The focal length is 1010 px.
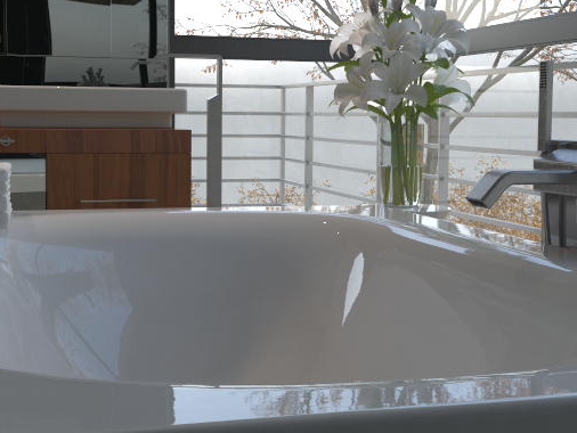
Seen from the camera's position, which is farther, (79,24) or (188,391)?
(79,24)

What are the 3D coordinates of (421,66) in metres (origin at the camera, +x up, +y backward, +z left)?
(0.44, -2.99, -0.39)

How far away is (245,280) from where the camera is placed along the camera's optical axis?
2.61 metres

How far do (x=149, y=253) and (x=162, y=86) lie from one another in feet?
5.23

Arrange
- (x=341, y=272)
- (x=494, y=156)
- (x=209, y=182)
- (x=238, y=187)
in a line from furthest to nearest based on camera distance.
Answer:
1. (x=238, y=187)
2. (x=494, y=156)
3. (x=209, y=182)
4. (x=341, y=272)

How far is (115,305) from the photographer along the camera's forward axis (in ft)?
8.29

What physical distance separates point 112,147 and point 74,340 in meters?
1.26

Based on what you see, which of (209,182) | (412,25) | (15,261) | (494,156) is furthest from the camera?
(494,156)

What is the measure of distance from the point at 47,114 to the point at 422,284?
188 cm

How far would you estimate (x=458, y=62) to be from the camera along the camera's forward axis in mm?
5827

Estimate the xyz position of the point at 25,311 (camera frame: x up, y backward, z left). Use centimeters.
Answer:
(-22, -232, 60)

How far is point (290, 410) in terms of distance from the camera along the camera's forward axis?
88cm

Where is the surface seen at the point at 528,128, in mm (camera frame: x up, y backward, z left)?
(447, -5109, -1213)

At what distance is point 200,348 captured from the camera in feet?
8.36

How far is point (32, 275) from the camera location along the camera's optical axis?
2.39m

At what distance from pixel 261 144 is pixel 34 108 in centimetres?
331

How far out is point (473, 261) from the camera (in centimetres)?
202

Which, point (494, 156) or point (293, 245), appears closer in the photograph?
point (293, 245)

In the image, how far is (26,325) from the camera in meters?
2.30

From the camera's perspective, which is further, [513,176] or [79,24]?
[79,24]

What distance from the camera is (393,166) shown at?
309 centimetres

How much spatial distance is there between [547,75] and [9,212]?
1.27 meters

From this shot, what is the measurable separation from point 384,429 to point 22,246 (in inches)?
66.4
